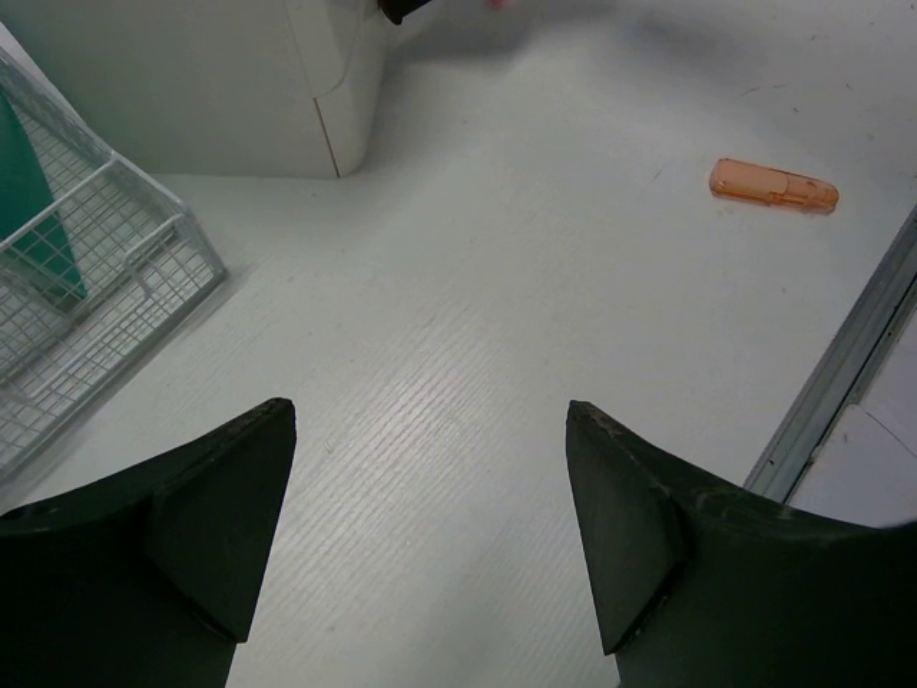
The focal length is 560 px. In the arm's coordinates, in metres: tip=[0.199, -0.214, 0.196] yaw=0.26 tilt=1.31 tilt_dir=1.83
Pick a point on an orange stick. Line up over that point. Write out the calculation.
Orange stick: at (774, 187)
Going straight down, the gripper lands at: (441, 513)
Error right in the picture ~ 0.229 m
Error up in the picture ~ 0.216 m
Picture right, in the arm's axes = (cos(yaw), sin(yaw)) = (cos(0.26), sin(0.26)) = (0.966, 0.257)
Picture up, in the arm's axes = (-sin(yaw), cos(yaw)) = (-0.257, 0.966)
Move = error right * picture right + error up * picture up = 0.229 * (0.966, 0.257) + 0.216 * (-0.257, 0.966) = (0.166, 0.268) m
Goal = tip + move = (0.199, -0.214) + (0.166, 0.268) = (0.365, 0.054) m
Length of the move = sqrt(0.166**2 + 0.268**2) = 0.315 m
Lined up already (within 0.02 m)? 0.315 >= 0.02, so no
